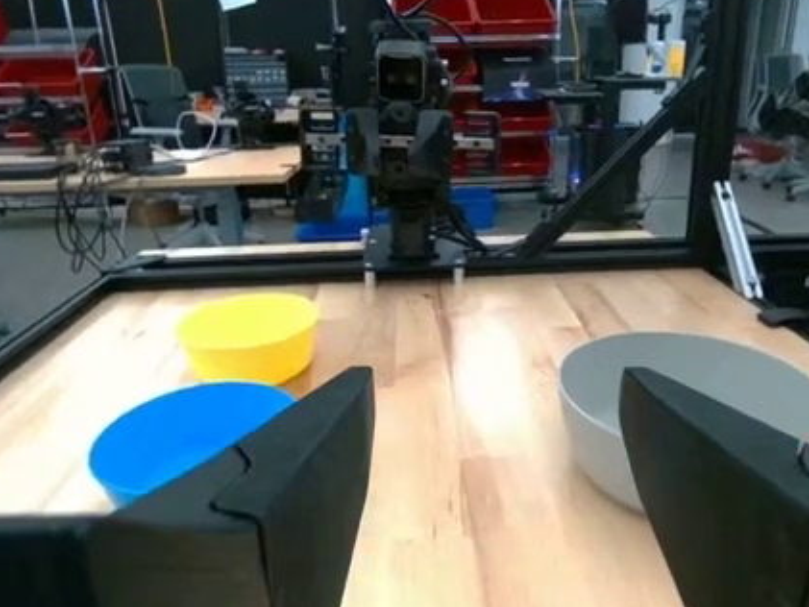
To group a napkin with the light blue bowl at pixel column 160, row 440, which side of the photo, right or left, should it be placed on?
Left
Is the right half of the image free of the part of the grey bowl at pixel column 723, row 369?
No
